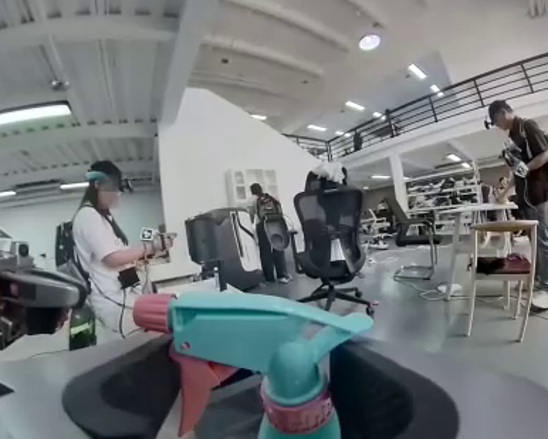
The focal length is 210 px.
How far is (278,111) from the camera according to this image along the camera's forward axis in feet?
26.126

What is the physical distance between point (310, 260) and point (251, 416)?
112.5 cm

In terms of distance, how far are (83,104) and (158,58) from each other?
1.310m

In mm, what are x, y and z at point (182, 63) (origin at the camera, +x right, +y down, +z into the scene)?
(-821, -1476, 1656)

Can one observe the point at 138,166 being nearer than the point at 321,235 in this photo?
No

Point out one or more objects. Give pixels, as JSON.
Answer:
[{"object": "teal spray bottle", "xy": [298, 429]}]

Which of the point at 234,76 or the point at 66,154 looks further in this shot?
the point at 234,76

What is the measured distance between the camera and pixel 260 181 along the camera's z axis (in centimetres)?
407.2

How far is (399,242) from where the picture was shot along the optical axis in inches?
95.29

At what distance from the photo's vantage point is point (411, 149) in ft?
17.930

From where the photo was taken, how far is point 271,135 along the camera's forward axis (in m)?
4.344

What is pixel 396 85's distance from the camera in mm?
6693

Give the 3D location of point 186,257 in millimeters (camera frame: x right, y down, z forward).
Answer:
(-1217, 537, 2821)

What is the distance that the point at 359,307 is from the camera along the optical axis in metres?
1.831

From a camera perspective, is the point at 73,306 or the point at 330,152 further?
the point at 330,152

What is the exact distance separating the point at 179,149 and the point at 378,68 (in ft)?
21.996

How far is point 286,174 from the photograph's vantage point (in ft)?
14.352

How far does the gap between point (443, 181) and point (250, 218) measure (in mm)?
5510
